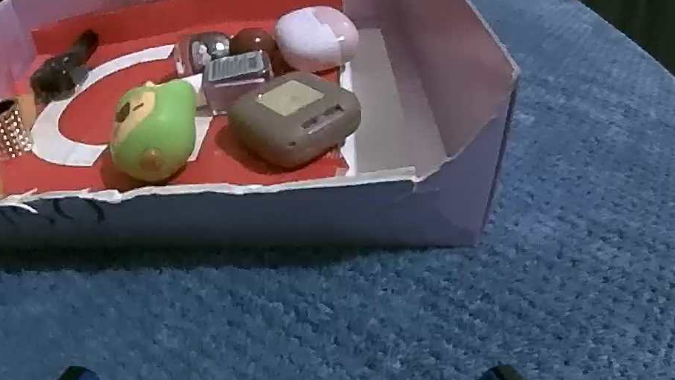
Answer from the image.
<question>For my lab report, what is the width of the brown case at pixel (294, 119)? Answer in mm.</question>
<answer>Somewhere near 51 mm.</answer>
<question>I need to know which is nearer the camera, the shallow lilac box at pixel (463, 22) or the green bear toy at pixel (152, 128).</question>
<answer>Should be the shallow lilac box.</answer>
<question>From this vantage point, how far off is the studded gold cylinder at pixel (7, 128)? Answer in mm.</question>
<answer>Approximately 212 mm.</answer>
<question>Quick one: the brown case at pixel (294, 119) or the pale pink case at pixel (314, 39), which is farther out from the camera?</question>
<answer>The pale pink case is the farther one.</answer>
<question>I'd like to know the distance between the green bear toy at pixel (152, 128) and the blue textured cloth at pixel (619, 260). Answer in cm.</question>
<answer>Best guess: 19.2 cm.</answer>
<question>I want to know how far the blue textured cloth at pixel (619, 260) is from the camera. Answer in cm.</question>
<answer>Depth: 14.1 cm.</answer>
